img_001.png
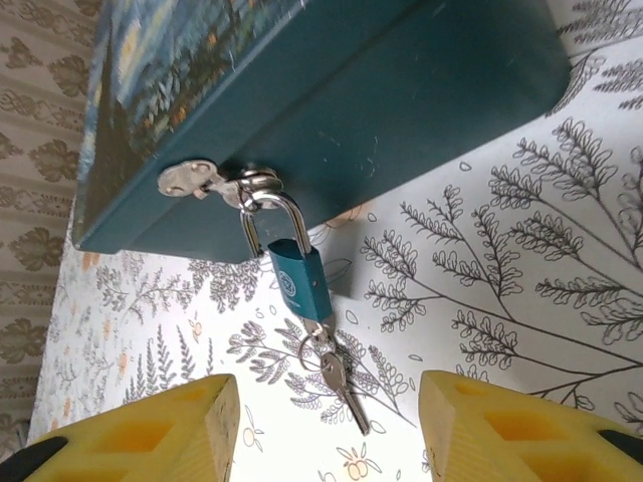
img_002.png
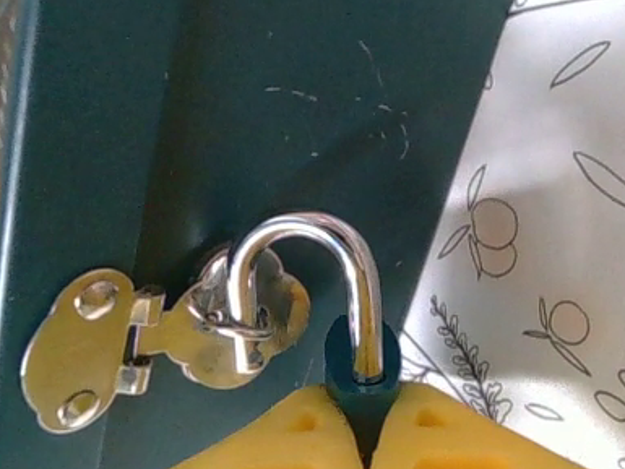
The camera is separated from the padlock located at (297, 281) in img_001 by 132 mm.
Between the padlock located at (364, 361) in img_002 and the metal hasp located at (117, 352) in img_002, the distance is 31 mm.
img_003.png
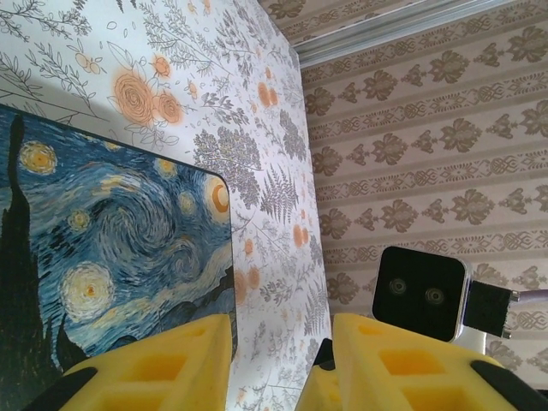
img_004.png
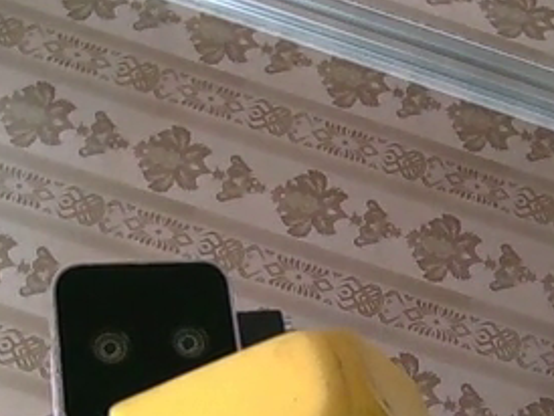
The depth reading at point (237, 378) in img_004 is 104 mm.
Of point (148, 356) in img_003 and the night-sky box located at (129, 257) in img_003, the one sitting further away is the night-sky box located at (129, 257) in img_003.
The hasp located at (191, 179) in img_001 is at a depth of 108 mm.
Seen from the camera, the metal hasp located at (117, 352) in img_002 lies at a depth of 81 mm.
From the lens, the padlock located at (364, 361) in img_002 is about 86 mm away.
